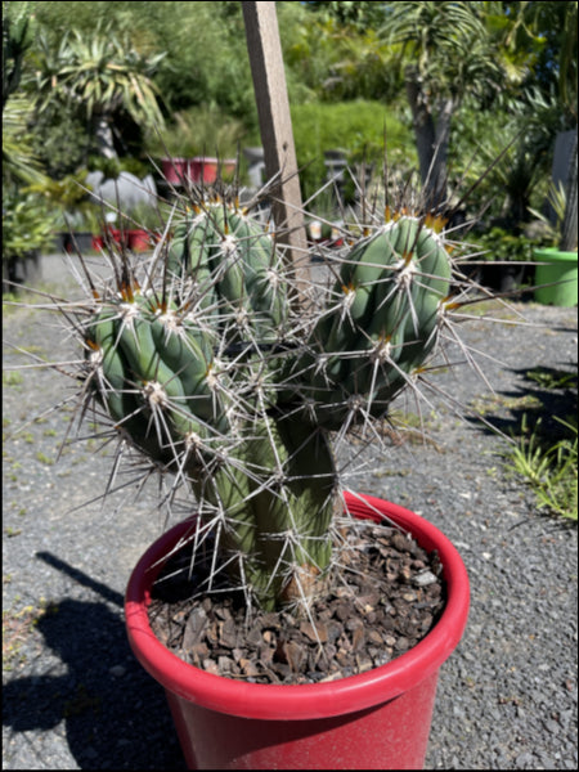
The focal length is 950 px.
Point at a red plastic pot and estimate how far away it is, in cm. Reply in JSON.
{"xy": [308, 710], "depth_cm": 90.0}
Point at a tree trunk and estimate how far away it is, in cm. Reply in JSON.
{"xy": [430, 139], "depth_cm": 400.6}
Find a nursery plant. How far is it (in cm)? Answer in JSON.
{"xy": [273, 438], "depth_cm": 99.3}
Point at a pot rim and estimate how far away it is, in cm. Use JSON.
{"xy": [305, 692], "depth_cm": 90.1}
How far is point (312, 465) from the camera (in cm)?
102.2
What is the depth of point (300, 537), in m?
1.031
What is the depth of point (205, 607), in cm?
108.5
